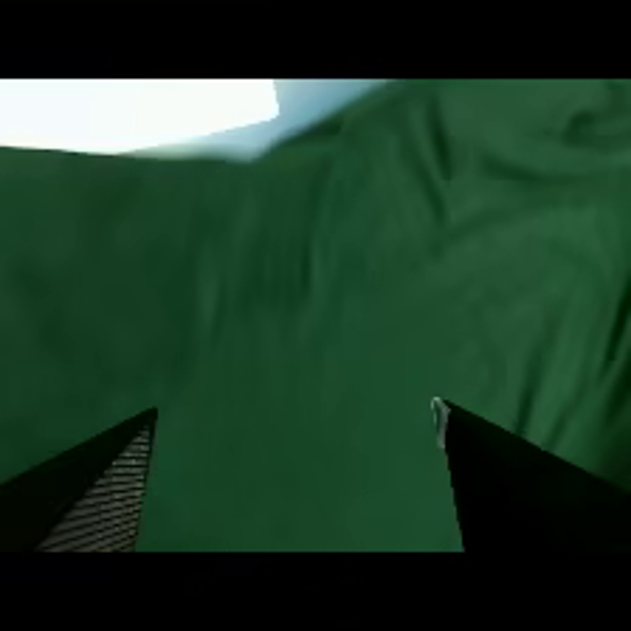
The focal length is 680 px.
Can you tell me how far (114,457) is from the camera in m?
0.131

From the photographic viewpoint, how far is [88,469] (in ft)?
0.411

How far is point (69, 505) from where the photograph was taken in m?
0.112

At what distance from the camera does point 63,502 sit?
112 mm

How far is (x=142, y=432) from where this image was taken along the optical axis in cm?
14.9

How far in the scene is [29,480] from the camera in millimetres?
120

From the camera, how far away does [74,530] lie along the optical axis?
0.371ft

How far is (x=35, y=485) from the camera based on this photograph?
11.8cm
